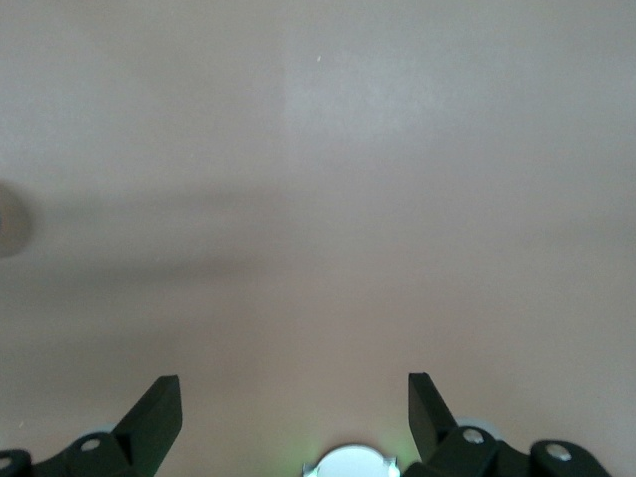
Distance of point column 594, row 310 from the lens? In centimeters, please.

That's 68.9 centimeters.

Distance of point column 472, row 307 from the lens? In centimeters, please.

That's 67.2 centimeters.

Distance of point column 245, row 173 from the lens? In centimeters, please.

That's 59.3 centimeters.

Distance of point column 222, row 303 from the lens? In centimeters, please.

That's 64.6 centimeters.

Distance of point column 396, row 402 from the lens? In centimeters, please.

That's 71.4 centimeters.

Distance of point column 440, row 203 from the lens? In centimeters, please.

That's 61.9 centimeters.

